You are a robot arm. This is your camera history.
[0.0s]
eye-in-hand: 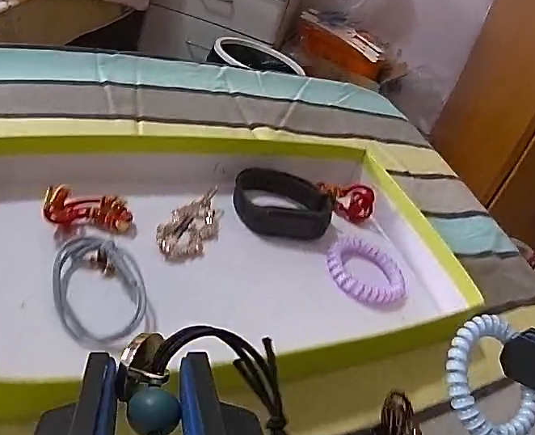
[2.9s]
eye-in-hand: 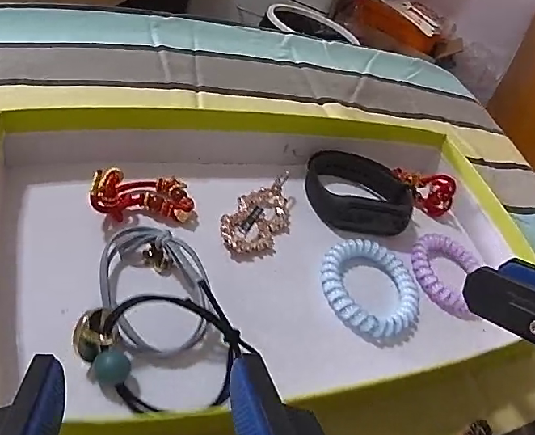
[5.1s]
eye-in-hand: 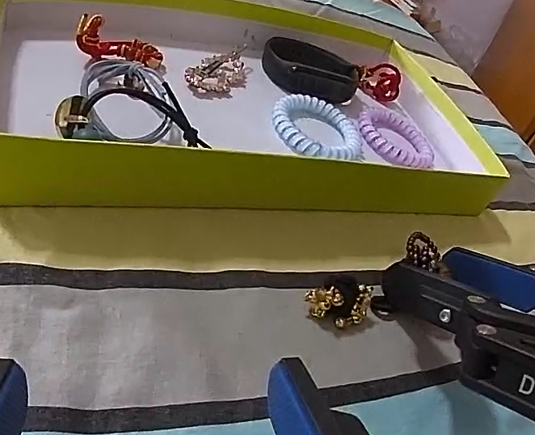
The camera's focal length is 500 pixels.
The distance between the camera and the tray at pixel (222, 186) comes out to 7.7 in.
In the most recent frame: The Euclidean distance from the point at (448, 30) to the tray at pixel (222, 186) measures 66.5 in.
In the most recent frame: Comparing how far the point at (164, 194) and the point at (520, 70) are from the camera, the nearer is the point at (164, 194).
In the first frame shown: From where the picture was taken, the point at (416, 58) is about 66.3 in away.
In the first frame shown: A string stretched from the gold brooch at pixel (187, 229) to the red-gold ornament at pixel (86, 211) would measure 2.3 in.
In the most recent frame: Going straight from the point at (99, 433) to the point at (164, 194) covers 3.7 in.
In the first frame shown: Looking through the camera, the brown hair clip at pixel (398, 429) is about 8.2 in away.
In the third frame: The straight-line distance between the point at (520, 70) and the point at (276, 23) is 44.2 in.
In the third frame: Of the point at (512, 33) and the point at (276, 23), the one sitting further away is the point at (512, 33).
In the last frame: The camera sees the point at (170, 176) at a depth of 7.1 in.
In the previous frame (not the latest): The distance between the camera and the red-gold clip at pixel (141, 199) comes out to 8.8 in.
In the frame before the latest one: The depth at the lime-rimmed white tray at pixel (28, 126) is 8.3 in.
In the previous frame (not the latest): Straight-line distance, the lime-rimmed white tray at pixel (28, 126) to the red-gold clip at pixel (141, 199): 2.6 in.
